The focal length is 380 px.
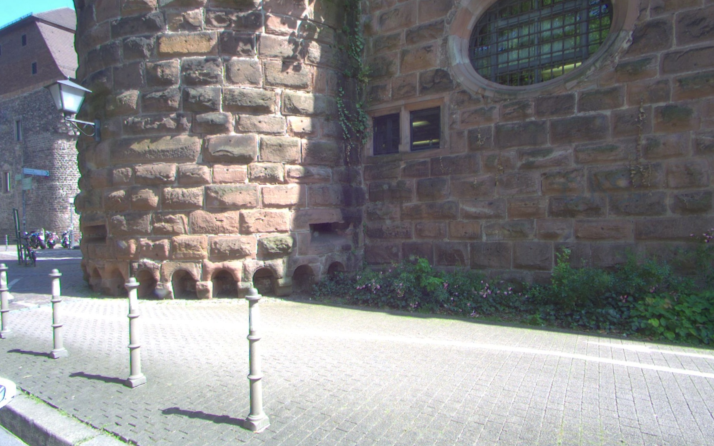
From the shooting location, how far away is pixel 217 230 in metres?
6.75

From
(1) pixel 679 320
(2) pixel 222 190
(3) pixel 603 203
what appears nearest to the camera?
(1) pixel 679 320

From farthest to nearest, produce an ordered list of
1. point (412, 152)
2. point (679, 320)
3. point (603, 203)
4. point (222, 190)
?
point (412, 152) → point (222, 190) → point (603, 203) → point (679, 320)

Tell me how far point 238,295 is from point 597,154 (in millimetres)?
6385

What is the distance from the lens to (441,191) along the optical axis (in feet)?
23.6

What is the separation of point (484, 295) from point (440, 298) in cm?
67

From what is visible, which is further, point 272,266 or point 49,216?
point 49,216

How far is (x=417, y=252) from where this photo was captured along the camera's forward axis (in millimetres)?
7506

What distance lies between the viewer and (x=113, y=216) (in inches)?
276

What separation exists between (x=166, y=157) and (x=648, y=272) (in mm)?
7568

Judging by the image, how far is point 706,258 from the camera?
5333 mm

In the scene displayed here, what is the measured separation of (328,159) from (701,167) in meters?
5.73

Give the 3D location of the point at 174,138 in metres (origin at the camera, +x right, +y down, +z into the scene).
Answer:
(-3.21, -1.42, 6.76)

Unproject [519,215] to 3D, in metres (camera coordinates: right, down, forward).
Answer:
(2.79, -0.12, 6.58)

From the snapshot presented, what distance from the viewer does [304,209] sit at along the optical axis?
284 inches

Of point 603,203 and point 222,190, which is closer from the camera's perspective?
point 603,203

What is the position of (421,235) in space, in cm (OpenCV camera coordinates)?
(126, 23, 748)

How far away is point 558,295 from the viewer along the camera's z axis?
5.44 meters

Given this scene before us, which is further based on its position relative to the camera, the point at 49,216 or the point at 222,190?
the point at 49,216

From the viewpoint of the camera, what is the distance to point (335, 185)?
7.60 meters

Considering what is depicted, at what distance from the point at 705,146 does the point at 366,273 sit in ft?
18.0

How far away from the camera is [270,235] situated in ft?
22.9

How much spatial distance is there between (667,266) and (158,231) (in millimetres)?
8040
